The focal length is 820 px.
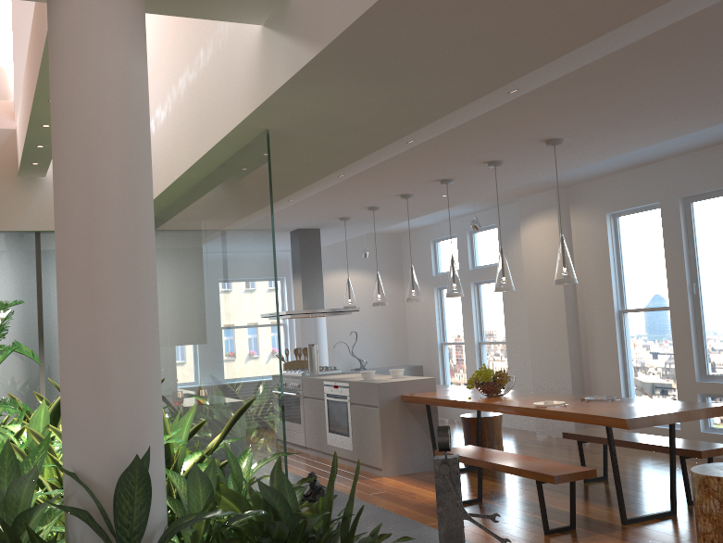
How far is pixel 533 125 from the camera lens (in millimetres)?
5136

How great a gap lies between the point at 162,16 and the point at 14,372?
3.17 m

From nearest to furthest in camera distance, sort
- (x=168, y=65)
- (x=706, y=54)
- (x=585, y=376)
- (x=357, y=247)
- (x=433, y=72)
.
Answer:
(x=433, y=72) < (x=706, y=54) < (x=168, y=65) < (x=585, y=376) < (x=357, y=247)

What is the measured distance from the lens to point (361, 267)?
1217cm

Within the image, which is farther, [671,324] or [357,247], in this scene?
[357,247]

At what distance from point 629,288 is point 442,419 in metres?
3.98

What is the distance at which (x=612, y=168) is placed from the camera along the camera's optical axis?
310 inches

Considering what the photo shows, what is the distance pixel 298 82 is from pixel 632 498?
165 inches

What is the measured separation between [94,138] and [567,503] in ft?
14.5

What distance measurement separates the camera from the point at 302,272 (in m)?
9.51

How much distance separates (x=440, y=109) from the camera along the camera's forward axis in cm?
362

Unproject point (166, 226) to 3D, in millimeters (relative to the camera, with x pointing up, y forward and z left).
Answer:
(319, 5841, 1386)

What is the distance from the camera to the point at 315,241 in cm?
961

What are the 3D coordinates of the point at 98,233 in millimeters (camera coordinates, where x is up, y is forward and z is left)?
(122, 2672, 852)

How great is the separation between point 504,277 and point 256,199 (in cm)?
275

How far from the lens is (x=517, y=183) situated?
728 centimetres

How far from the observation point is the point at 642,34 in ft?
11.2

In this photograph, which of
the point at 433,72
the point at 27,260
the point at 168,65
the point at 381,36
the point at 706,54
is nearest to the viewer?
the point at 381,36

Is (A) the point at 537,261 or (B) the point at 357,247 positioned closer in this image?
(A) the point at 537,261

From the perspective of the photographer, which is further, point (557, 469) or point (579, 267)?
point (579, 267)

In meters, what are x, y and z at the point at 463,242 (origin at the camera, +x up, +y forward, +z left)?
(0.39, 10.87, -1.35)

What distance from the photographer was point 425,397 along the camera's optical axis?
7069mm

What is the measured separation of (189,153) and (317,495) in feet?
6.72
